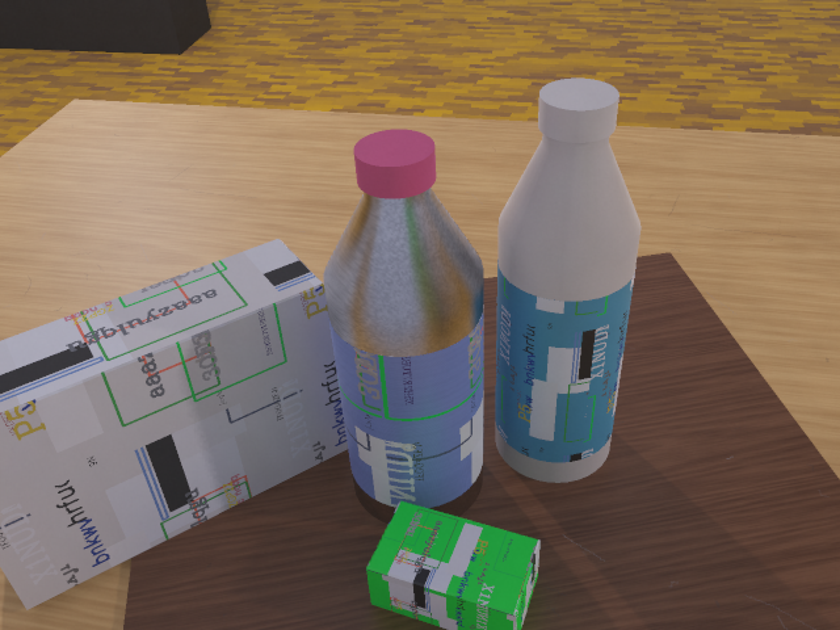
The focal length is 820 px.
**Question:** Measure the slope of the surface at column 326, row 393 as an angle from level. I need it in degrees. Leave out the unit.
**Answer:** 90

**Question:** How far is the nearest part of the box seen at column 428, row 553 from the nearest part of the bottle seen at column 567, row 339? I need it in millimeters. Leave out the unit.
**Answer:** 54

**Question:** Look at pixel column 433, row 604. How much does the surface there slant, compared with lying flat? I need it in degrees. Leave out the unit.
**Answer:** 90

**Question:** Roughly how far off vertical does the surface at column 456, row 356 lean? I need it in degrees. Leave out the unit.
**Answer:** 0

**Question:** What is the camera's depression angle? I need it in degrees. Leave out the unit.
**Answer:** 38

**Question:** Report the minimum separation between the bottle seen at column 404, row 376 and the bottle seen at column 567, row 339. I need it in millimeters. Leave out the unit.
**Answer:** 11

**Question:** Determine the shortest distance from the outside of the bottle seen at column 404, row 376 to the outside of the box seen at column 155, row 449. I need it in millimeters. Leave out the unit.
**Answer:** 8

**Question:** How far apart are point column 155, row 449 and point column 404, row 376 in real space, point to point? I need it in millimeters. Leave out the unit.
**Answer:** 119

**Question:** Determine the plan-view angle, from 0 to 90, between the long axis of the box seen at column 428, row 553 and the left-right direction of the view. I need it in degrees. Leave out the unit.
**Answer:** 21

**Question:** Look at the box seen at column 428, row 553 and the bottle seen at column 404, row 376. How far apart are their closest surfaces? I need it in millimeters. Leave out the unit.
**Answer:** 5

